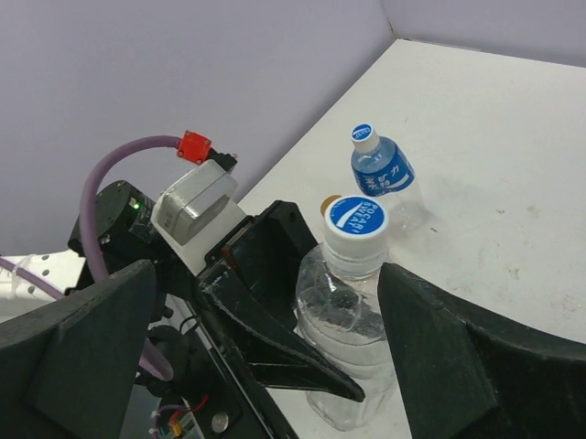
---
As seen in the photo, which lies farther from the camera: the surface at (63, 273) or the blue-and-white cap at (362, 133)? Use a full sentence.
Of the surface at (63, 273) and the blue-and-white cap at (362, 133), the camera is farther from the blue-and-white cap at (362, 133).
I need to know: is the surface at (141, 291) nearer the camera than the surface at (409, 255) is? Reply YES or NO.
YES
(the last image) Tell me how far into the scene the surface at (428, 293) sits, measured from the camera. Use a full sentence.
The camera is separated from the surface at (428, 293) by 10.9 centimeters.
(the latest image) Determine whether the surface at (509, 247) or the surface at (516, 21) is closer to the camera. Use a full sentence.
Of the surface at (509, 247) and the surface at (516, 21), nearest the camera position is the surface at (509, 247).
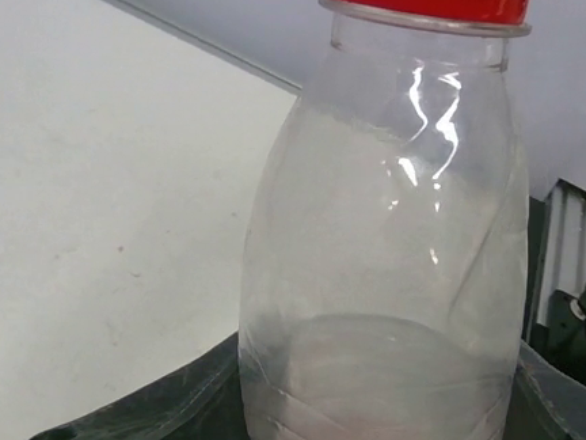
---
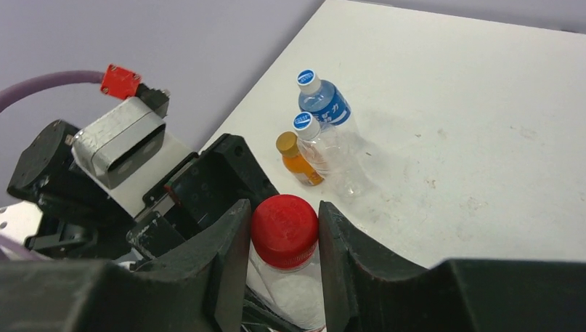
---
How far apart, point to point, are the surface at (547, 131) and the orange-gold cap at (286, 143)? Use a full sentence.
The real-world distance between the surface at (547, 131) and the orange-gold cap at (286, 143) is approximately 39.9 centimeters.
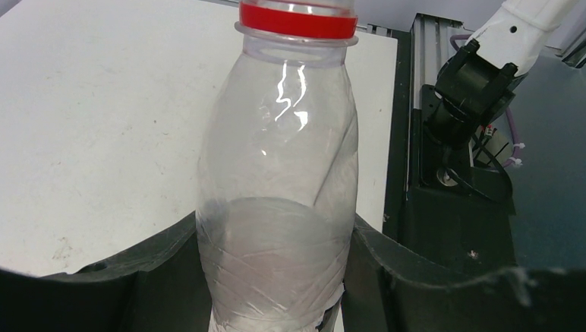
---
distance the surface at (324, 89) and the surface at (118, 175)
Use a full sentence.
In the real scene, the surface at (324, 89) and the surface at (118, 175) are separated by 40.8 centimeters, point to point.
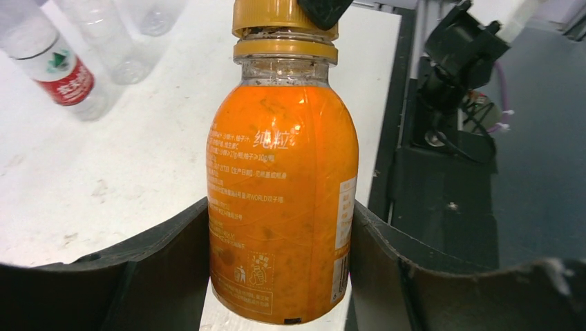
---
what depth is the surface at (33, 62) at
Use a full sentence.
As far as I can tell, the surface at (33, 62) is 35.1 centimeters from the camera.
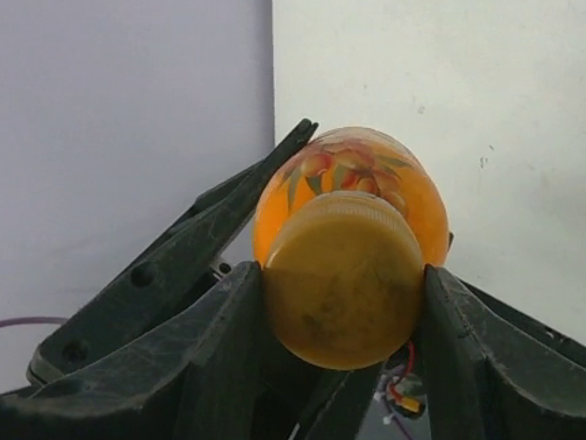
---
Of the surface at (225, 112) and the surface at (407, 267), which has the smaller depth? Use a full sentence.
Looking at the surface at (225, 112) and the surface at (407, 267), the camera sits closer to the surface at (407, 267).
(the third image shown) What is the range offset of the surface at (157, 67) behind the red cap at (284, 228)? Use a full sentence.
Taking the red cap at (284, 228) as the reference, the surface at (157, 67) is farther away by 53.6 centimeters.
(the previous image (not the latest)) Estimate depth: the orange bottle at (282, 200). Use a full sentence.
Relative to the camera, the orange bottle at (282, 200) sits at a depth of 9.8 centimeters.
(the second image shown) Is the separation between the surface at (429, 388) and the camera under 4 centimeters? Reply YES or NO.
NO
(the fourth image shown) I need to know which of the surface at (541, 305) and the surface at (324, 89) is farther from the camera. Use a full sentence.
Comparing the surface at (324, 89) and the surface at (541, 305), the more distant object is the surface at (324, 89).
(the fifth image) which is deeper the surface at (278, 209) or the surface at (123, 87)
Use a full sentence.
Between the surface at (123, 87) and the surface at (278, 209), the one that lies farther from the camera is the surface at (123, 87).
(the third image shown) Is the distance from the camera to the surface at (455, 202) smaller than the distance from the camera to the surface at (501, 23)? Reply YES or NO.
YES
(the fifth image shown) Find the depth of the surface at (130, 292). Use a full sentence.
Seen from the camera, the surface at (130, 292) lies at a depth of 6.7 centimeters.
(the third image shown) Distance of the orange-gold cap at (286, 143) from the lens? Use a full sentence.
The orange-gold cap at (286, 143) appears at a camera distance of 53.2 centimeters.
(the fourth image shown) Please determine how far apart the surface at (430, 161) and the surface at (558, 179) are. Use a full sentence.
A straight line from the surface at (430, 161) to the surface at (558, 179) would be 19.3 centimeters long.
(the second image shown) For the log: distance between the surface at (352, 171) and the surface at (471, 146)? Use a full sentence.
Going straight from the surface at (352, 171) to the surface at (471, 146) covers 1.8 centimeters.
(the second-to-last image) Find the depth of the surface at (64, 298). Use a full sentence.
The estimated depth of the surface at (64, 298) from the camera is 5.1 centimeters.
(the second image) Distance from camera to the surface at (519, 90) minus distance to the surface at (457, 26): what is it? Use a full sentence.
The extra depth of the surface at (519, 90) over the surface at (457, 26) is 60.2 centimeters.
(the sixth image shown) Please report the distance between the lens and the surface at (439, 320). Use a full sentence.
The distance from the camera to the surface at (439, 320) is 11.7 centimeters.
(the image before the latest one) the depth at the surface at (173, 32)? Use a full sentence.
Along the camera's viewing axis, the surface at (173, 32) is 56.4 centimeters out.
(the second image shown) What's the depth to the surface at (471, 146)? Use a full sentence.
The range from the camera to the surface at (471, 146) is 8.6 centimeters.
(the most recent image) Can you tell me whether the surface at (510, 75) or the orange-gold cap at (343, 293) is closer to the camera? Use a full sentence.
Looking at the surface at (510, 75) and the orange-gold cap at (343, 293), the camera sits closer to the orange-gold cap at (343, 293).
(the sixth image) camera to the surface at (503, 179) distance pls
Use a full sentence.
The camera is separated from the surface at (503, 179) by 44.3 centimeters.
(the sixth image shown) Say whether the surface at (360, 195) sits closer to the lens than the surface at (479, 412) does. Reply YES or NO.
NO
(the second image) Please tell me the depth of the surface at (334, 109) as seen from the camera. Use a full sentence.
The surface at (334, 109) appears at a camera distance of 9.0 centimeters.
